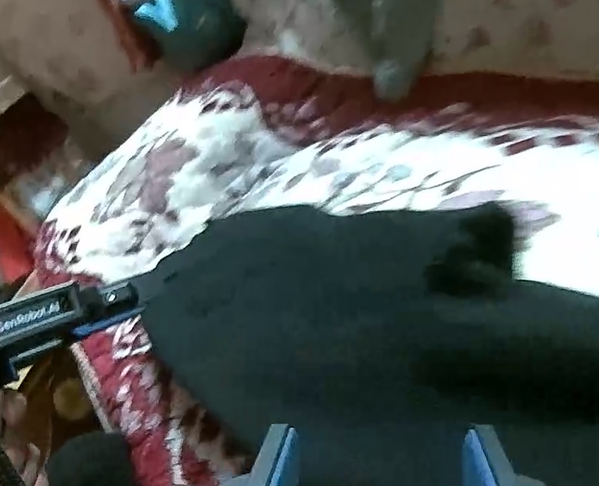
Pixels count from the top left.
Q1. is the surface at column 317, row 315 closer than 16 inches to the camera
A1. Yep

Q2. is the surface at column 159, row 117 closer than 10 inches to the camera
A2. Nope

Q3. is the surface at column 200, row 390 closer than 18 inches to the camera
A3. Yep

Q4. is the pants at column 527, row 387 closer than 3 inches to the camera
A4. Nope

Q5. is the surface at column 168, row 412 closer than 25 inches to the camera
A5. Yep

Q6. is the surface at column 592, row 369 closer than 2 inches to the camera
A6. Nope

